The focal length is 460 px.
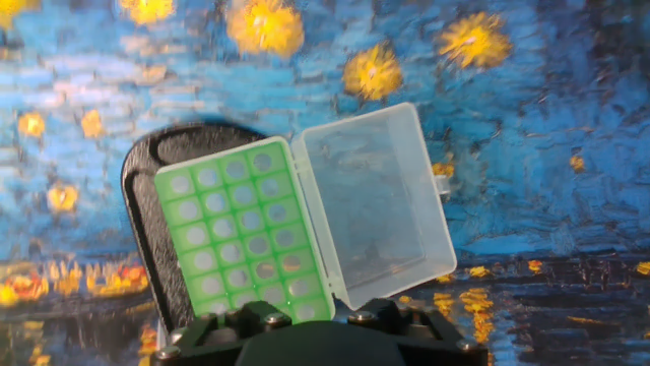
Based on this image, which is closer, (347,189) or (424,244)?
(424,244)

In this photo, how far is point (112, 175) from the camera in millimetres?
420

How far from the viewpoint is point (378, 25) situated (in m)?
0.414

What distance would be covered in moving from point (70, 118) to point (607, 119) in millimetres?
487

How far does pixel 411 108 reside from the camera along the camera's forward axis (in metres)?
0.324

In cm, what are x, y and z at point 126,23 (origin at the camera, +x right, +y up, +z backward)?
(-18.0, 13.8, -41.2)

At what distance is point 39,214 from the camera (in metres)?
0.422

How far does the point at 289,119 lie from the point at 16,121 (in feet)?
0.810

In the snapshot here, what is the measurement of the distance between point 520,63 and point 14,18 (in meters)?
0.456

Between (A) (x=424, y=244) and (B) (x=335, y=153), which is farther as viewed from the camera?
(B) (x=335, y=153)

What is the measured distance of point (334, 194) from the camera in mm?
421

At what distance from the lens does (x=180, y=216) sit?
288mm

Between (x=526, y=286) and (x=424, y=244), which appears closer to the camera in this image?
(x=424, y=244)

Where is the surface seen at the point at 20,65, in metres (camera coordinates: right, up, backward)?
(-0.276, 0.101, -0.413)

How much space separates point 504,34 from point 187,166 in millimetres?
303

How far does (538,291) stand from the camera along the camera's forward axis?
43.0 centimetres

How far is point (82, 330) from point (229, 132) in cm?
23.2

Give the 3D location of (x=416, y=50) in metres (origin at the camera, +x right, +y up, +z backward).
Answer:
(0.080, 0.116, -0.415)

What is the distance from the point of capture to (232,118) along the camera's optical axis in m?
0.417

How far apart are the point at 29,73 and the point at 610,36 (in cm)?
52.4

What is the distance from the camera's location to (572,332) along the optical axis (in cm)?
43.3
